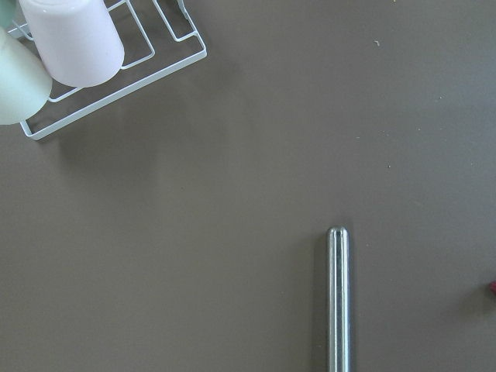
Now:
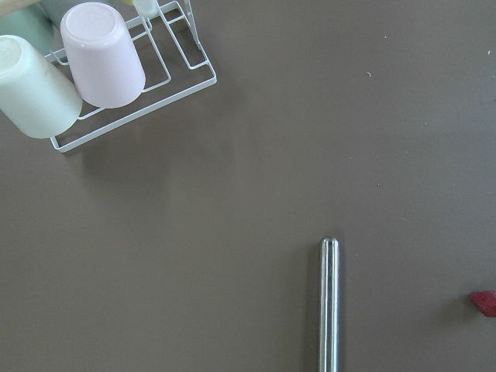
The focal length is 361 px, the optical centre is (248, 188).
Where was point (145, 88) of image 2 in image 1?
[125, 65]
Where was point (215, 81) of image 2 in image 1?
[205, 55]
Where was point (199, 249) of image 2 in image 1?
[193, 243]
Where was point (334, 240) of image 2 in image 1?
[342, 230]
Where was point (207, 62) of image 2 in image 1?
[195, 33]
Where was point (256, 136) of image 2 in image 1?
[253, 116]
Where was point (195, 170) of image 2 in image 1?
[186, 155]
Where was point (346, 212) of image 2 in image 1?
[354, 198]
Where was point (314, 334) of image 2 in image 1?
[322, 332]
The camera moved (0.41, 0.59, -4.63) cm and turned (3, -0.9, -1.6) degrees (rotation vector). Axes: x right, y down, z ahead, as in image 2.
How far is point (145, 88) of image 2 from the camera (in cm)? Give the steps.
Same point in image 1: (125, 65)
Lens distortion: small
Corrected for the turn = (125, 65) rotated by (-3, 0.9, 1.6) degrees = (136, 83)
Parallax in x = 136 - 145 = -9 px, too small to triangulate
Estimated depth: about 48.5 cm
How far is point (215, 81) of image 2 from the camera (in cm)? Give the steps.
Same point in image 1: (205, 55)
Lens distortion: small
Corrected for the turn = (205, 55) rotated by (-3, 0.9, 1.6) degrees = (215, 75)
Parallax in y = 75 - 81 = -6 px, too small to triangulate
Estimated depth: about 48.8 cm
